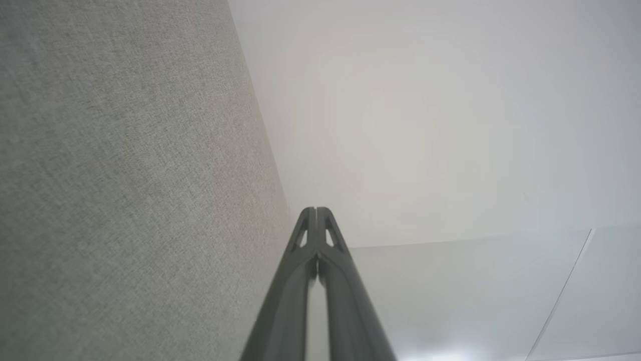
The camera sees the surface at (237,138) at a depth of 28.8 cm.
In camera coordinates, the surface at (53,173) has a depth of 11.2 cm.
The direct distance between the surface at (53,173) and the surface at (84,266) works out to 5.0 cm.
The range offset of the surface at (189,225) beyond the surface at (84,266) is 7.1 cm.
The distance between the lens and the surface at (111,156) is 14.1 cm.
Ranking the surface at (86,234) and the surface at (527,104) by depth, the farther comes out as the surface at (527,104).
